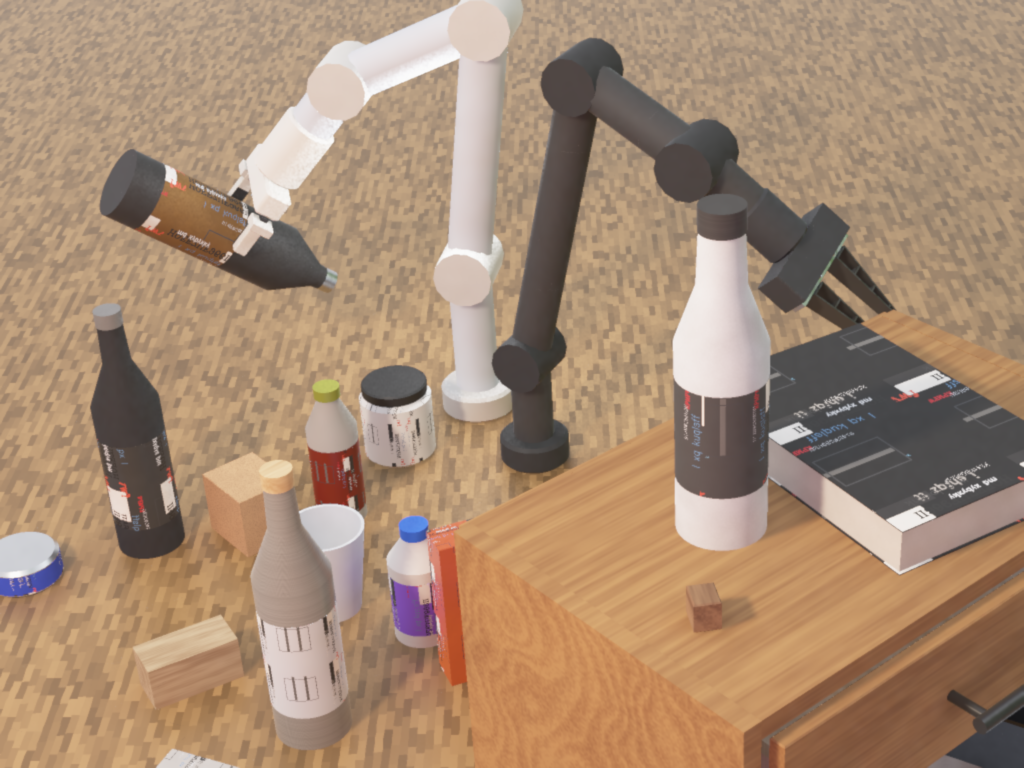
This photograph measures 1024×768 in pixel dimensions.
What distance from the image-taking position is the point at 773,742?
99.4cm

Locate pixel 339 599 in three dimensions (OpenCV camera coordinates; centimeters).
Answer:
(-18.2, 22.8, 184.4)

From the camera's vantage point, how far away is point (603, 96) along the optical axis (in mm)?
1791

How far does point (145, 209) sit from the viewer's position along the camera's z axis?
207.9cm

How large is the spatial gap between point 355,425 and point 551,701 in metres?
0.88

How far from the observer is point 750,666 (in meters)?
1.02

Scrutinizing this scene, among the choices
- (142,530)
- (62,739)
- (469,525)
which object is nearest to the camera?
(469,525)

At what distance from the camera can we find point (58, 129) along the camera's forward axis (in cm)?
316.2

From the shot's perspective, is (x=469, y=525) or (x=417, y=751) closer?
(x=469, y=525)

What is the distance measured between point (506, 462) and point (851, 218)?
0.83m

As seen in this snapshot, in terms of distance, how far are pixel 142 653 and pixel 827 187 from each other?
1442mm

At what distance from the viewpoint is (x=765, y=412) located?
109.0 cm

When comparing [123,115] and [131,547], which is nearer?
[131,547]

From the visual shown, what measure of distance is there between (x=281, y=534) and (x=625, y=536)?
52.9cm

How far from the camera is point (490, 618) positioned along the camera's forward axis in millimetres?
1164

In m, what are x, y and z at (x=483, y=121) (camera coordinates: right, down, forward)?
(-0.033, -0.302, 2.007)

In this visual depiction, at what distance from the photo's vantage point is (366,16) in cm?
361.7
